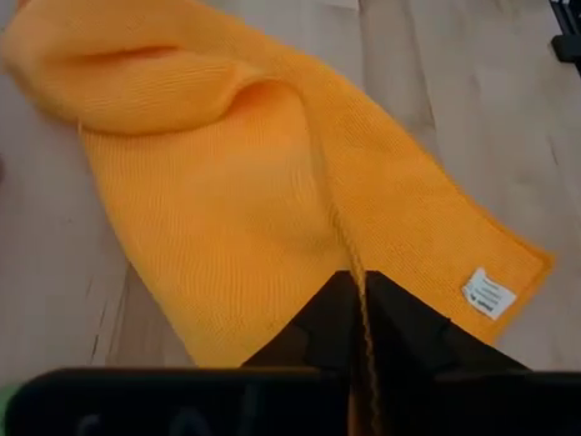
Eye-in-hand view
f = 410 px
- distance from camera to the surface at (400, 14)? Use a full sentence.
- The distance from the camera to the surface at (400, 14) comes out to 12.7 inches.
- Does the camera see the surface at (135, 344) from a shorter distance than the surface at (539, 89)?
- Yep
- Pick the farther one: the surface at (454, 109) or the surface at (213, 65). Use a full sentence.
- Of the surface at (454, 109) and the surface at (213, 65), the more distant from the viewpoint is the surface at (454, 109).
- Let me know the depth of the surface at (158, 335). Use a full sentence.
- In camera coordinates, the surface at (158, 335) has a depth of 7.7 inches.
